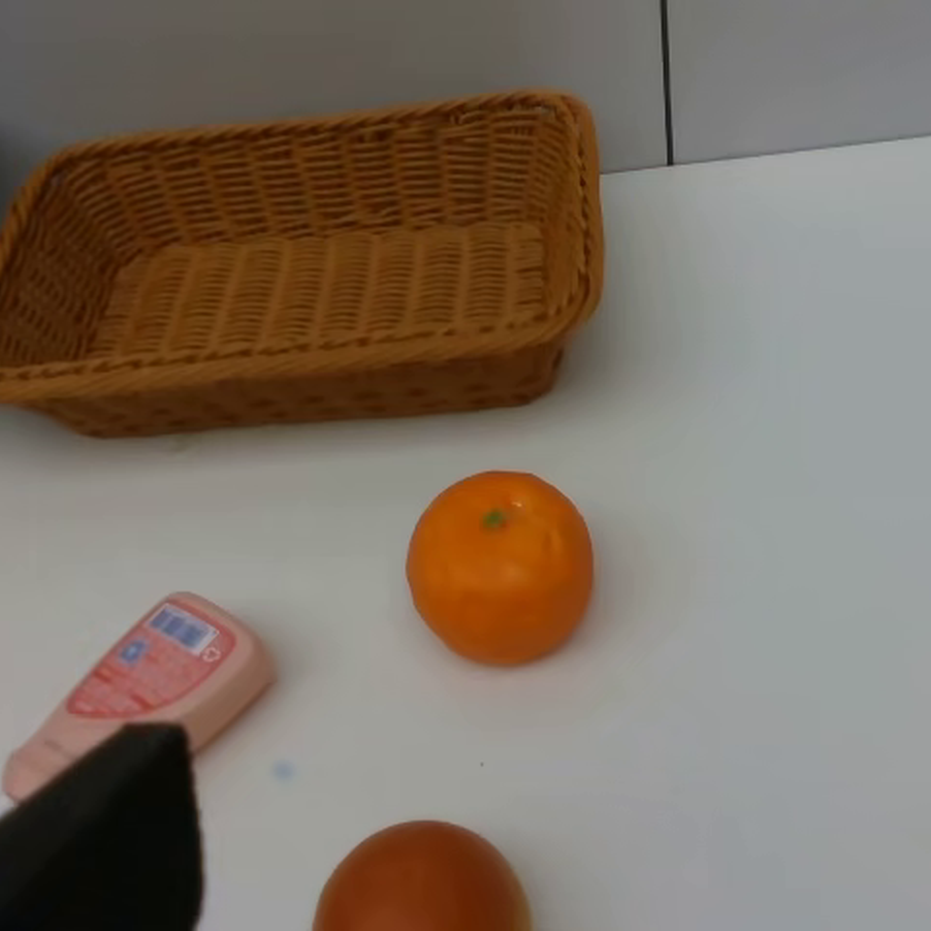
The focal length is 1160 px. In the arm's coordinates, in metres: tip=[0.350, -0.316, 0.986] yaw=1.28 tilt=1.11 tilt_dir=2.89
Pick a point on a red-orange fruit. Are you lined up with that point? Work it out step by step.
Red-orange fruit: pixel (425, 887)
Spot straight below the gripper: below the image
Error right in the image: about -0.060 m
Error up in the image: about 0.072 m
Image right, in the arm's axes = (cos(yaw), sin(yaw)) = (cos(1.28), sin(1.28)) = (0.287, 0.958)
Image up, in the arm's axes = (-sin(yaw), cos(yaw)) = (-0.958, 0.287)
Move = error right * image right + error up * image up = -0.060 * (0.287, 0.958) + 0.072 * (-0.958, 0.287) = (-0.086, -0.037) m
Goal = tip + move = (0.350, -0.316) + (-0.086, -0.037) = (0.264, -0.353) m
Length of the move = sqrt((-0.086)^2 + (-0.037)^2) = 0.094 m
Lined up (within 0.02 m)? 0.094 >= 0.02, so no
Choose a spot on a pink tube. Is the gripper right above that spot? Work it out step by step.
Pink tube: pixel (134, 689)
Spot straight below the gripper: below the image
Error right in the image: about -0.179 m
Error up in the image: about 0.163 m
Image right, in the arm's axes = (cos(yaw), sin(yaw)) = (cos(1.28), sin(1.28)) = (0.287, 0.958)
Image up, in the arm's axes = (-sin(yaw), cos(yaw)) = (-0.958, 0.287)
Move = error right * image right + error up * image up = -0.179 * (0.287, 0.958) + 0.163 * (-0.958, 0.287) = (-0.208, -0.125) m
Goal = tip + move = (0.350, -0.316) + (-0.208, -0.125) = (0.142, -0.441) m
Length of the move = sqrt((-0.208)^2 + (-0.125)^2) = 0.243 m
Lined up (within 0.02 m)? 0.243 >= 0.02, so no
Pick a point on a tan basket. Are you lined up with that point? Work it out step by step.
Tan basket: pixel (293, 381)
Spot straight below the gripper: below the image
Error right in the image: about -0.143 m
Error up in the image: about 0.309 m
Image right, in the arm's axes = (cos(yaw), sin(yaw)) = (cos(1.28), sin(1.28)) = (0.287, 0.958)
Image up, in the arm's axes = (-sin(yaw), cos(yaw)) = (-0.958, 0.287)
Move = error right * image right + error up * image up = -0.143 * (0.287, 0.958) + 0.309 * (-0.958, 0.287) = (-0.337, -0.048) m
Goal = tip + move = (0.350, -0.316) + (-0.337, -0.048) = (0.013, -0.364) m
Length of the move = sqrt((-0.337)^2 + (-0.048)^2) = 0.340 m
Lined up (within 0.02 m)? 0.340 >= 0.02, so no
